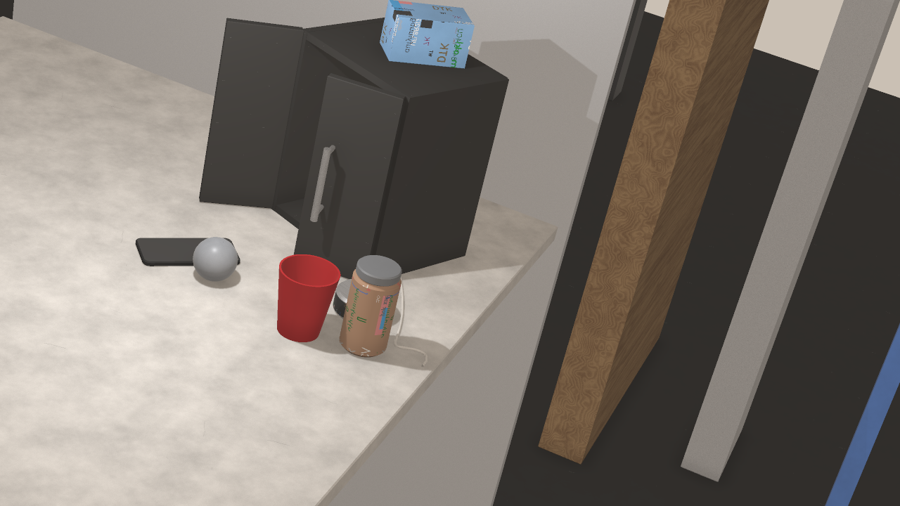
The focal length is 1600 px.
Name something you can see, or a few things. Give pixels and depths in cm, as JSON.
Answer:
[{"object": "jar", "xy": [370, 306], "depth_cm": 226.1}, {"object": "cup", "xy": [304, 296], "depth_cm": 225.8}]

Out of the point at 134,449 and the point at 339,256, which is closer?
the point at 134,449

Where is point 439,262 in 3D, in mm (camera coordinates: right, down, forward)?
(-17, 15, 2598)

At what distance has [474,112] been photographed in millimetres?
2466

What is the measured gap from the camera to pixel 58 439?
2000 millimetres

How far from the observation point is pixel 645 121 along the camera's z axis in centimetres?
343.1

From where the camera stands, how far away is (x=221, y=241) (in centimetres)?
237.8

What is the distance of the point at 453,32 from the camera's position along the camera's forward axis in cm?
244.9

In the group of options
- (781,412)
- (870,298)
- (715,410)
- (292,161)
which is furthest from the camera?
(870,298)

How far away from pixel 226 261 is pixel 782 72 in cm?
457.3

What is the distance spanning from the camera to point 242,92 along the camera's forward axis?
251.6 centimetres

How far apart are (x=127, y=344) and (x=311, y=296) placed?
0.863ft

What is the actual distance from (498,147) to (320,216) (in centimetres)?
49.9

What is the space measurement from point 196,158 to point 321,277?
1.695 ft

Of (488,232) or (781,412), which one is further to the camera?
(781,412)

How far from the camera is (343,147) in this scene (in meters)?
2.39

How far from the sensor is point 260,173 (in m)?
2.60

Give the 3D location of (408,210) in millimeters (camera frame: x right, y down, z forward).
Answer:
(-65, -66, 2472)
